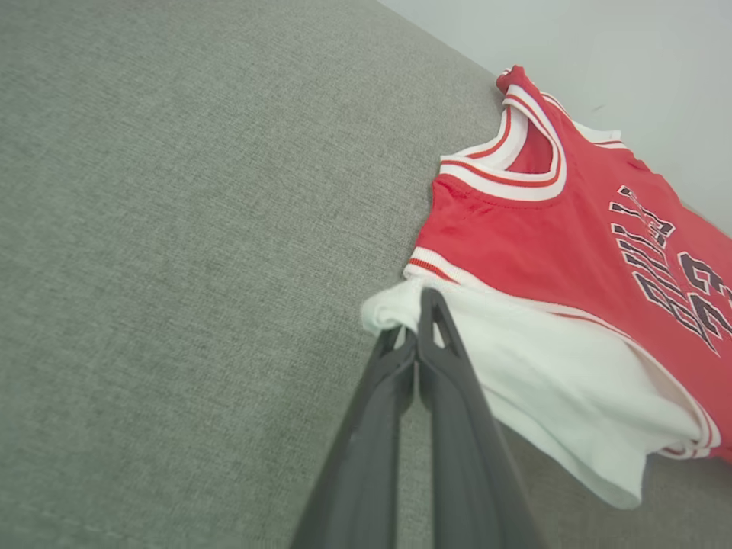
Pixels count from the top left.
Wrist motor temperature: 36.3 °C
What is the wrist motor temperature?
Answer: 36.3 °C
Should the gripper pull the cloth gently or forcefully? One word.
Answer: Gently
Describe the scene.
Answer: A red sports jersey with white trim and dark lettering lies on a grey, fabric-like surface. Dark gripper fingers at the bottom of the view are at a piece of white cloth along the jersey's edge. A pale background shows in the upper right.
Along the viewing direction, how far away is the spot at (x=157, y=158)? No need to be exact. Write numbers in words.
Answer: Seventeen centimetres
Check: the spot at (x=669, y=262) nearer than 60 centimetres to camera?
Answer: Yes
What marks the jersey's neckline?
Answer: Red and white stripes
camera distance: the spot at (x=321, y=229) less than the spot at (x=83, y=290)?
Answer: No
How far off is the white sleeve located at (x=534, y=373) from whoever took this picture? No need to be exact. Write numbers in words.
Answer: Twelve centimetres
